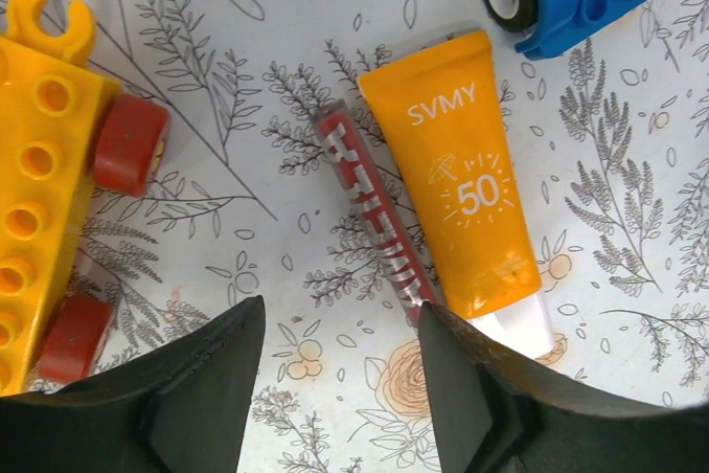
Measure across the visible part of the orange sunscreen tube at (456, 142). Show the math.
Real span ≈ 8.9 cm
Endpoints: (420, 52), (520, 300)
Span in the image = √((520 − 420)² + (300 − 52)²) = 267 px
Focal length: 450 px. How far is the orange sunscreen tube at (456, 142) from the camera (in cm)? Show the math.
Depth = focal length × real span ÷ span in the image = 450 × 8.9 ÷ 267 = 15.0 cm
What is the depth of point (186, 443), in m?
0.083
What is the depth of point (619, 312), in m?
0.198
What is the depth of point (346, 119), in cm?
14.2
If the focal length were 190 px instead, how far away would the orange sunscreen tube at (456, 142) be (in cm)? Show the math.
Depth = focal length × real span ÷ span in the image = 190 × 8.9 ÷ 267 = 6.3 cm
